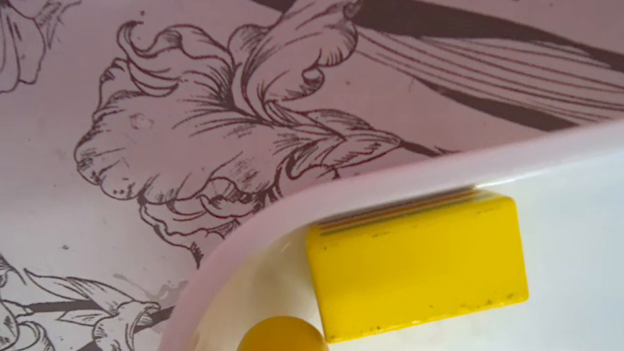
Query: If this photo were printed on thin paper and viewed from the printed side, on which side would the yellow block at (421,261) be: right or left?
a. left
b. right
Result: b. right
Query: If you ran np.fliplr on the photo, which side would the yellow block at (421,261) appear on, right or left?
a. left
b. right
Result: a. left
